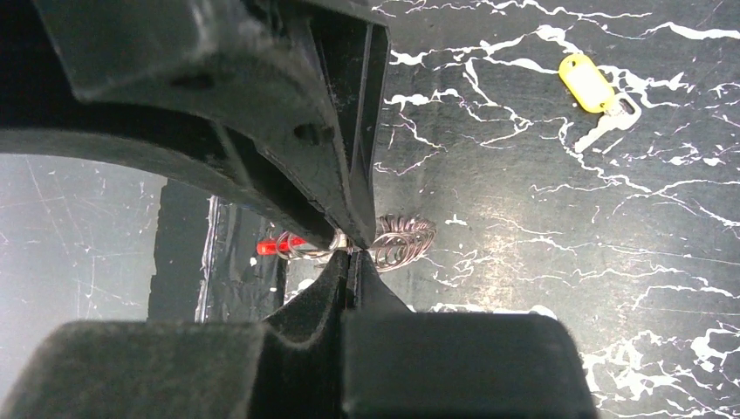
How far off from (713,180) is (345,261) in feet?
0.960

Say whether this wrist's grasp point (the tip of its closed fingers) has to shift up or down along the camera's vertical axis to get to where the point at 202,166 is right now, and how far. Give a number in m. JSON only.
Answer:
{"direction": "up", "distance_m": 0.028}

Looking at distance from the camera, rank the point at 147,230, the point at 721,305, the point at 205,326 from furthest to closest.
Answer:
the point at 147,230
the point at 721,305
the point at 205,326

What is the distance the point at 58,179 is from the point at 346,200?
38.5 cm

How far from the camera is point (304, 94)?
0.061 meters

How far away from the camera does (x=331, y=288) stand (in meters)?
0.099

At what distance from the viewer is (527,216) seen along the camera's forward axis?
0.288 metres

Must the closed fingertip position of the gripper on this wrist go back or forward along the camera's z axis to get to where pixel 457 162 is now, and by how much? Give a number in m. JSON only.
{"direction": "forward", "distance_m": 0.147}

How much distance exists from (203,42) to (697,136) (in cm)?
34.4

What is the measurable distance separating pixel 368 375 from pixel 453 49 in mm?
311

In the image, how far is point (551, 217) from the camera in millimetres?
285

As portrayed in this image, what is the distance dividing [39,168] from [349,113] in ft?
1.323

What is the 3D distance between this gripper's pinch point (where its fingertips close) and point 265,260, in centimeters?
19.4

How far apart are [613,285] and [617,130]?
0.115 meters

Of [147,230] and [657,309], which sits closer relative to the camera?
[657,309]

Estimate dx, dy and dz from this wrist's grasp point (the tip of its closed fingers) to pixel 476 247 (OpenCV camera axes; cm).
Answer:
(9.0, 0.9, 14.4)

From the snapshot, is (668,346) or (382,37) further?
(668,346)

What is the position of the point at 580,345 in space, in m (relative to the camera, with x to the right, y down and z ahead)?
(0.157, 0.098, 0.280)

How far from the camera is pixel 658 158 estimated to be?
0.896ft

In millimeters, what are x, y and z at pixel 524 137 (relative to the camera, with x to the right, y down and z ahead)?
(118, -58, 289)

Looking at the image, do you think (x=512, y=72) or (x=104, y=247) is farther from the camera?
(x=104, y=247)

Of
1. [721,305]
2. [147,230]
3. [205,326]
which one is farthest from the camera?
[147,230]

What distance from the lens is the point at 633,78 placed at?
27.6 centimetres

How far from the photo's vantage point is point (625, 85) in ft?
0.910

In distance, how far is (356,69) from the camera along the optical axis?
107 mm

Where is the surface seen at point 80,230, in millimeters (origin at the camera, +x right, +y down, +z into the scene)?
(-274, 16, 354)

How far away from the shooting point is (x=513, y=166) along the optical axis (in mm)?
290
